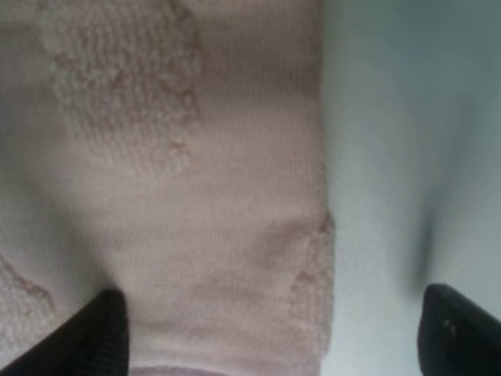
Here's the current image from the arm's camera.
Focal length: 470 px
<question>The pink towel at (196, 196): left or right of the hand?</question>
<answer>left</answer>
